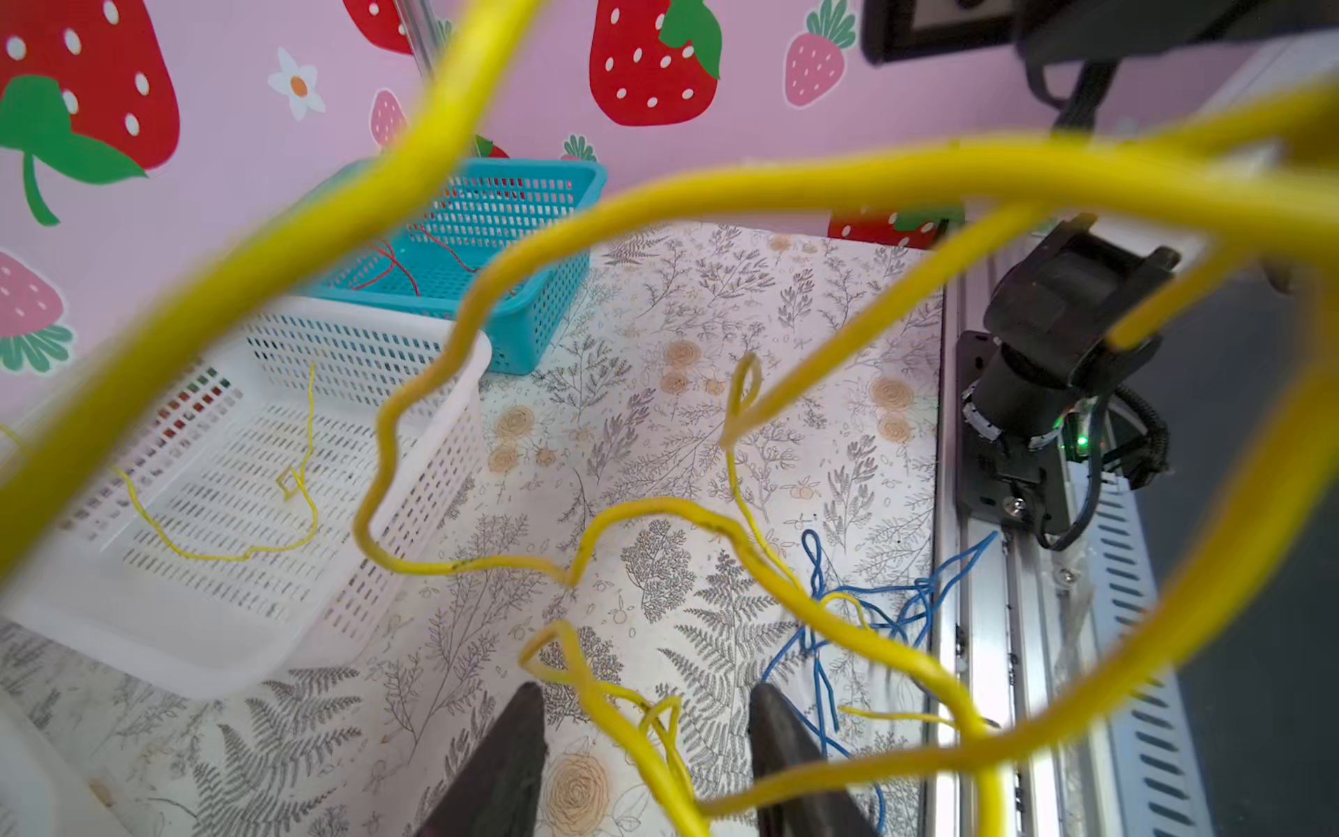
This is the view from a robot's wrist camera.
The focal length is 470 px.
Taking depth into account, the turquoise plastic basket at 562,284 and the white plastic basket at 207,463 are 37.7cm apart.
